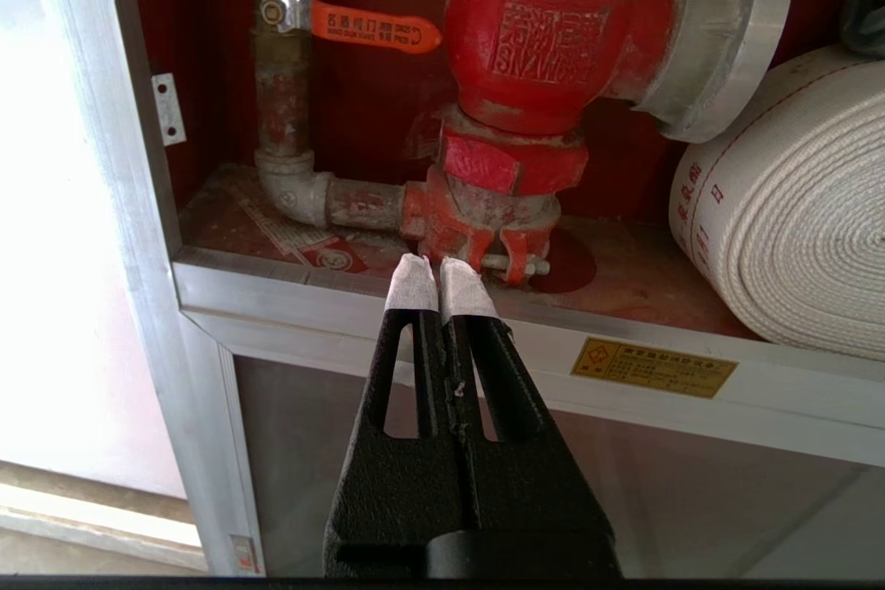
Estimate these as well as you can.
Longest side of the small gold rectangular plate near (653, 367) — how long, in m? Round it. 0.09 m
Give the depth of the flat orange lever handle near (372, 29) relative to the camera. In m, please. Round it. 0.28 m
